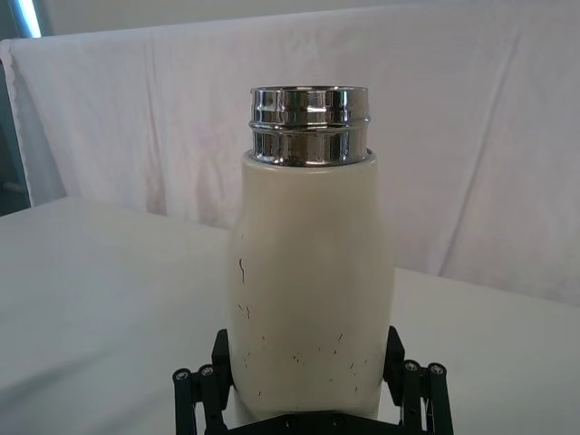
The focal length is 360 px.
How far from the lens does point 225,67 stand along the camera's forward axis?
54.7cm

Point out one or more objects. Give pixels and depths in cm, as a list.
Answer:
- thermos [308,290]: 11.8 cm

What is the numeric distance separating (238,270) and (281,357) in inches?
1.39

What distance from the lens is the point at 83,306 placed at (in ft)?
1.271

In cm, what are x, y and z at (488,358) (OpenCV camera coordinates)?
(17.2, 11.9, 31.2)

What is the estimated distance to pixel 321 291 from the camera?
0.389 ft

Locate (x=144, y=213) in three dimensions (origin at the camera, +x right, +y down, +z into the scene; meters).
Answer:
(-0.272, -0.018, 0.650)

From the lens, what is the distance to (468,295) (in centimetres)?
40.2

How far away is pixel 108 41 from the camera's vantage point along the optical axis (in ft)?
2.091

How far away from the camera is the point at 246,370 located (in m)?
0.140

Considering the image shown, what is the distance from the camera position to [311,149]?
109 millimetres

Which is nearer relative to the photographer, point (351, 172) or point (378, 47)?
point (351, 172)

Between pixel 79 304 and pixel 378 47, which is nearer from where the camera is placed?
pixel 79 304

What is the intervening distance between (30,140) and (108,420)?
80.1cm

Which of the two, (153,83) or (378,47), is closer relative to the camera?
(378,47)

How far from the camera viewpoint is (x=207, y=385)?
0.477 ft

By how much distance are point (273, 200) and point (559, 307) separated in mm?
408

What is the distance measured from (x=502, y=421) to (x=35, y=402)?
348 millimetres
